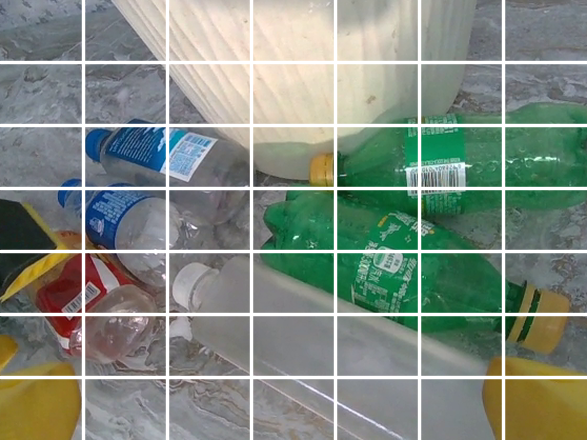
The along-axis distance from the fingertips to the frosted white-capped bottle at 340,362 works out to 3.1 in.
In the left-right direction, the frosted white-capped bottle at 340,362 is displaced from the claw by 1.1 in to the right.
